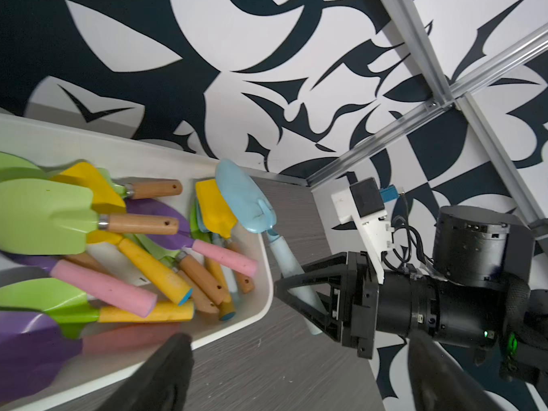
Query: Along the camera's optical axis, how much farther is pixel (269, 158) than pixel (105, 250), in cm? Format: JSON
Result: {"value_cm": 33.8}
Query: What's nearer the camera in this picture, pixel (99, 304) or pixel (197, 95)? Format: JSON
Result: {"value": "pixel (99, 304)"}
Query: Can you estimate how far pixel (99, 304) is from pixel (105, 250), in cm? Format: JSON
Result: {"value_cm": 5.7}
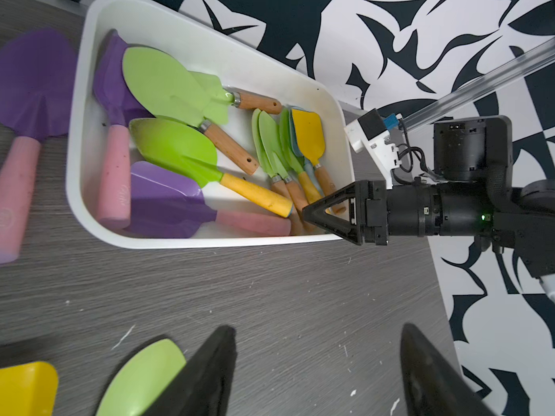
Query: Along the camera's optical axis, how much farther is pixel (445, 269) than pixel (163, 100), in cm? Format: JSON
Result: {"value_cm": 38.5}
Query: What's nearer the camera in this picture, pixel (483, 174) or pixel (29, 0)? Format: JSON
Result: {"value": "pixel (483, 174)"}
Query: Can you estimate how far pixel (163, 100) is from pixel (387, 324), in cm? Format: JSON
Result: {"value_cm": 51.1}
